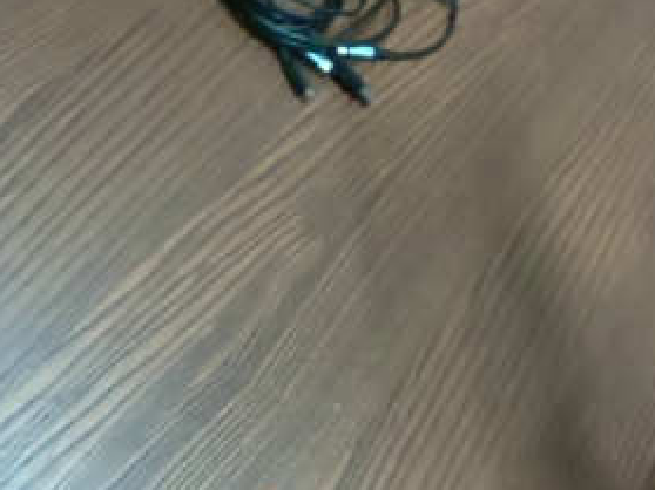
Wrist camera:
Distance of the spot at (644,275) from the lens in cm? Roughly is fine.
62 cm
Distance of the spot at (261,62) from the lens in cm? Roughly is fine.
53 cm
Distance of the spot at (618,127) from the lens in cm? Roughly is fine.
67 cm
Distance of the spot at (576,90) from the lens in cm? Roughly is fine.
67 cm
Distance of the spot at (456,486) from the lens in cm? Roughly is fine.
47 cm
